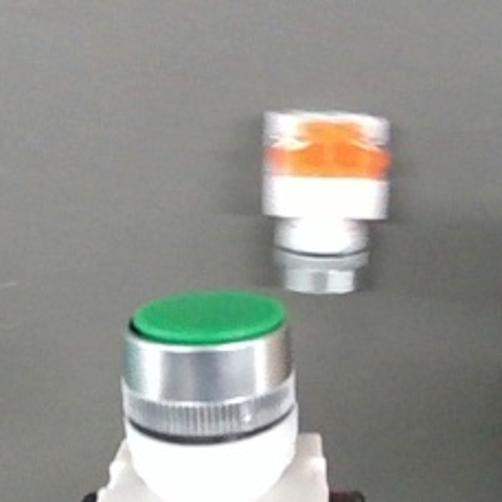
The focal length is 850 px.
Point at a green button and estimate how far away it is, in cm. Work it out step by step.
Pixel: (200, 318)
Opposite edges: (132, 318), (283, 318)
Size in pixels = 283 - 132 = 151 px
Real size ≈ 2.5 cm
Distance from the camera = focal length * real size / size in pixels = 850 * 2.5 / 151 = 14.1 cm
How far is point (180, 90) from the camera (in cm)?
31.1
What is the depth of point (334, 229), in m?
0.30
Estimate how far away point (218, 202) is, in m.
0.32
